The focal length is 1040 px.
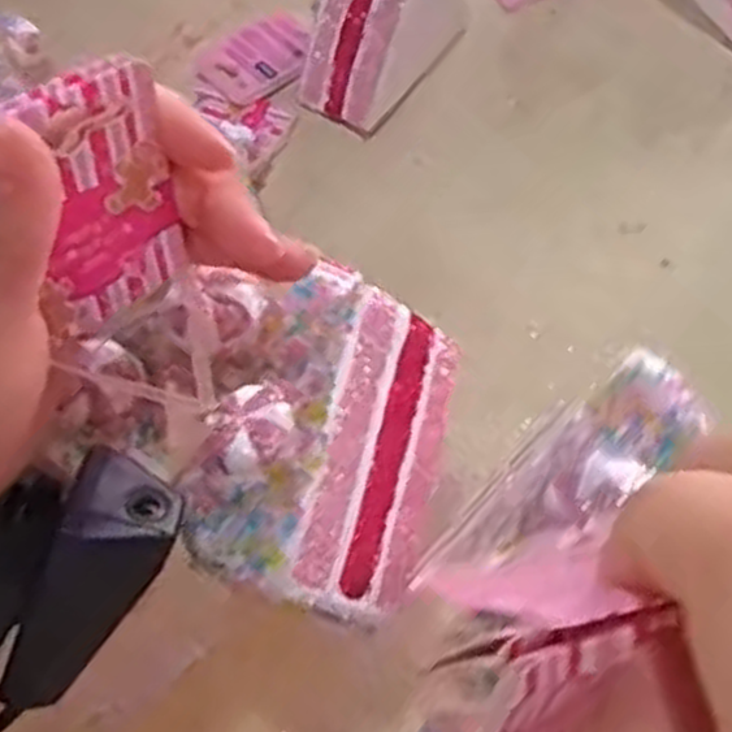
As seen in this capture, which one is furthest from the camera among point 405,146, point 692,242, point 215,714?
point 405,146

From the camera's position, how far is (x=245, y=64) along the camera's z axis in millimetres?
536

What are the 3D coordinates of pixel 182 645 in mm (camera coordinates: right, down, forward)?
(-65, 100, 406)

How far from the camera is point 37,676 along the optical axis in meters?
0.308

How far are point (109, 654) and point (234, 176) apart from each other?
226mm

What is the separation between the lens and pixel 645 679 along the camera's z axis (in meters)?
0.159

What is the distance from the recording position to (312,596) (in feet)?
0.933

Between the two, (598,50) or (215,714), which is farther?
(598,50)

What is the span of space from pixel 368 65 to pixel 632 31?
0.452ft

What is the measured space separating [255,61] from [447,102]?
0.354 ft

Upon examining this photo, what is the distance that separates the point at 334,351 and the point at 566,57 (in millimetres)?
279

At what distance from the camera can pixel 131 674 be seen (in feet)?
1.329

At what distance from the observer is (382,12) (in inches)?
18.94

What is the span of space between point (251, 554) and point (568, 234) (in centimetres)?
23.7

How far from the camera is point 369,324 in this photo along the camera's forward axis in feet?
0.990

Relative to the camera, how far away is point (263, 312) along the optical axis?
1.052 feet

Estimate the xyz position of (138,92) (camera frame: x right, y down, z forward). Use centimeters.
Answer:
(-5.1, -6.2, 23.3)

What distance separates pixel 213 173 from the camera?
247 millimetres

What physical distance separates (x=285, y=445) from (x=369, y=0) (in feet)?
0.914

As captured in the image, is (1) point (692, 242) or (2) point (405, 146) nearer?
(1) point (692, 242)

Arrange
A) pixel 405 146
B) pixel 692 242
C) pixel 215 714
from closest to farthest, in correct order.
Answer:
pixel 215 714
pixel 692 242
pixel 405 146

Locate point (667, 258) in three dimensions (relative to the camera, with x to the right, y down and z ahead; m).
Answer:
(0.131, -0.047, 0.441)
